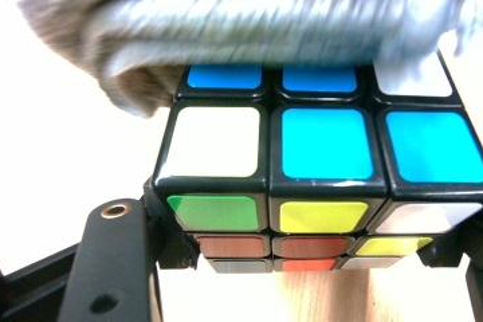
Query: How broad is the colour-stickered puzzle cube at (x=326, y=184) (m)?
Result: 0.023
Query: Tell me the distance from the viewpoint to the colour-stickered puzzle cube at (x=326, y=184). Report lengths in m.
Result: 0.059
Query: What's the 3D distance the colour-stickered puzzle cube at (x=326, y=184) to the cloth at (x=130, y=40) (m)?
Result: 0.063
